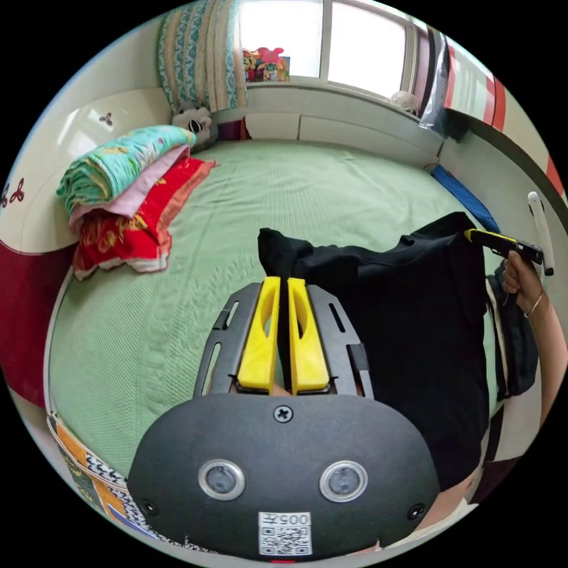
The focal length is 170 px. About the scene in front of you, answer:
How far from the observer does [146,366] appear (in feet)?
0.679

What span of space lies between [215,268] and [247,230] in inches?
4.82

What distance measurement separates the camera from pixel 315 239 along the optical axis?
0.357 meters

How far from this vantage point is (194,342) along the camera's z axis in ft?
0.775

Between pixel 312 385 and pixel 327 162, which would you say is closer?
pixel 312 385

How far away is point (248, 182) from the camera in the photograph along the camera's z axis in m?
0.502

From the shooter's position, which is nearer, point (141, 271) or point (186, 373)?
point (186, 373)

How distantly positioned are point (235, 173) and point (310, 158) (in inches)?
15.13

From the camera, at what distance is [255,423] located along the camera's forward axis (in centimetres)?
4.4

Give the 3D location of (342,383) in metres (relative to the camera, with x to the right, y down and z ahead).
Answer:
(0.023, 0.040, 0.062)

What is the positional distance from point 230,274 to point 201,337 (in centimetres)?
12.8

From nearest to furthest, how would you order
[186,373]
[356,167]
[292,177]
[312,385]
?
1. [312,385]
2. [186,373]
3. [292,177]
4. [356,167]

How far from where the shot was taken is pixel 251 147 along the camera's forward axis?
2.504ft

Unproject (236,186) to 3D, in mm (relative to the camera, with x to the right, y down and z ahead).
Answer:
(-172, -347, 487)

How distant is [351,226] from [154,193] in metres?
0.554

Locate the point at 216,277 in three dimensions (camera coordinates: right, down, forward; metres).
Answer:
(-0.135, -0.023, 0.302)

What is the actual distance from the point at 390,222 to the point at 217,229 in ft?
1.581

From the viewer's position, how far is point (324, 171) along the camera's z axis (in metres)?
0.576

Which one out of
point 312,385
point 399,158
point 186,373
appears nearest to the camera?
point 312,385

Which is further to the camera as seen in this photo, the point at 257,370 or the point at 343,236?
the point at 343,236

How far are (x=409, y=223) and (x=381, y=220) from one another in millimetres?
120

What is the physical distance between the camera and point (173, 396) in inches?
7.58

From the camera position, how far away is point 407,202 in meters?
0.507
